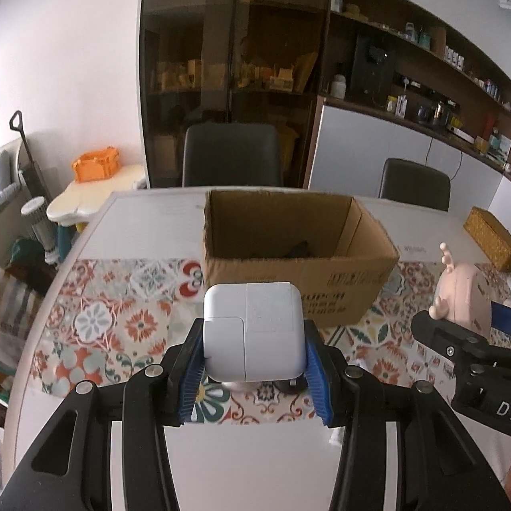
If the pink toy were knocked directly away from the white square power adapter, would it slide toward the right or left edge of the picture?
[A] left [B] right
[B] right
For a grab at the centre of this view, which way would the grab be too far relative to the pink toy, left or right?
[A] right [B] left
[B] left
